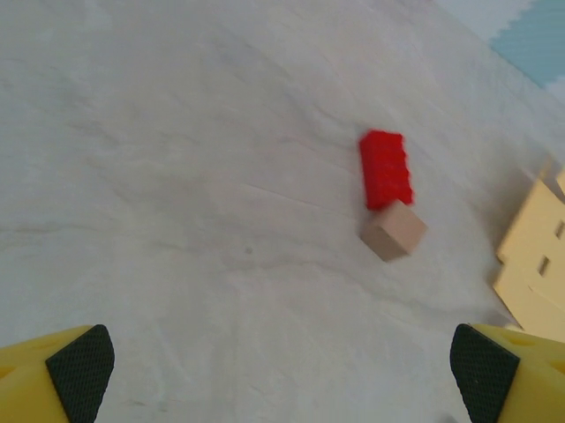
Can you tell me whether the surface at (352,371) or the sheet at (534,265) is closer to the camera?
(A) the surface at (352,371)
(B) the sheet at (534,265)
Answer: (A)
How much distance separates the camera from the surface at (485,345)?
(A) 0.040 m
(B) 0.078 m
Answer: (B)
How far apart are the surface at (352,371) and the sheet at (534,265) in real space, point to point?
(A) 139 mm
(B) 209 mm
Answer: (B)
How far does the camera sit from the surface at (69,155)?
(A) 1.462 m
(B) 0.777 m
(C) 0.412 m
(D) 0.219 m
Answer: (D)
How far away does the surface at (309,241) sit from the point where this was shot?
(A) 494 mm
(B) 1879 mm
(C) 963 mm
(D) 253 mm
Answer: (D)
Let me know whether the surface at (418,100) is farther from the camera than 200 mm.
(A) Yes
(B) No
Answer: (A)
